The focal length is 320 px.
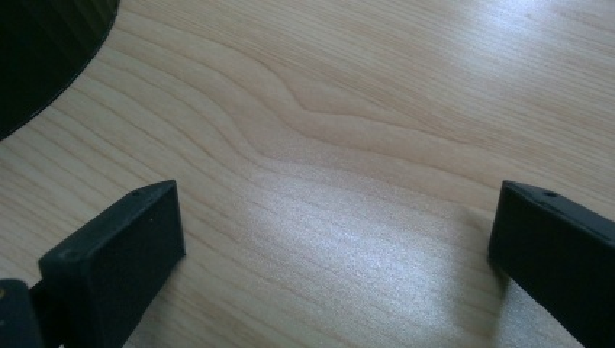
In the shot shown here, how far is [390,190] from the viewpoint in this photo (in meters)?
0.11

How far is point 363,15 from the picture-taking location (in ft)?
0.48

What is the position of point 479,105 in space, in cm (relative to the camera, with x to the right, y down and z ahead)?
(7.0, -2.8, 12.7)

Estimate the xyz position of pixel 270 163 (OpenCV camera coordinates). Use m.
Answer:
(-0.013, -0.004, 0.117)

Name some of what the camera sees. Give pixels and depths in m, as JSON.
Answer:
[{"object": "bin", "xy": [45, 50], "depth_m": 0.117}, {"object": "table", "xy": [348, 131], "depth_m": 0.122}]

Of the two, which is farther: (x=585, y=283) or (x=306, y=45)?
(x=306, y=45)

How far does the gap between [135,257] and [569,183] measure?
5.54 inches

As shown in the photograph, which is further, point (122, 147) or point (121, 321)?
point (122, 147)

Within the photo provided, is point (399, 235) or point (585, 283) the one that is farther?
point (399, 235)

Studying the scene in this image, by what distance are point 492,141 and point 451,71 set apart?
1.37 inches

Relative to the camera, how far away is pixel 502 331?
0.313 feet

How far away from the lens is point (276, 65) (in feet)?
0.44

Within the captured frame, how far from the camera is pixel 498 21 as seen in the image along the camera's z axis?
0.14m

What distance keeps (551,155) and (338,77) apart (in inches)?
3.43

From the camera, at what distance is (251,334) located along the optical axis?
9.5cm

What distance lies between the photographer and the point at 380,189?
0.11 metres

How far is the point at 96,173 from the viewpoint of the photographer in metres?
0.12

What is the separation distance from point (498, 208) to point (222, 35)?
0.13 metres
